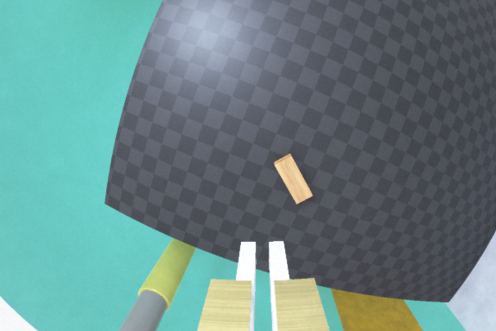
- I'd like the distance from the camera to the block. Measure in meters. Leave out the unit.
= 0.414
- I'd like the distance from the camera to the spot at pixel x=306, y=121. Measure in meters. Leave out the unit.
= 0.420
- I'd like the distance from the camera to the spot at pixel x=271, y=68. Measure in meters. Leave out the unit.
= 0.403
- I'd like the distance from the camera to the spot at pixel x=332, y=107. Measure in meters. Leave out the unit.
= 0.414
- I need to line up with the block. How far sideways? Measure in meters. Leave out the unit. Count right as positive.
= 0.054
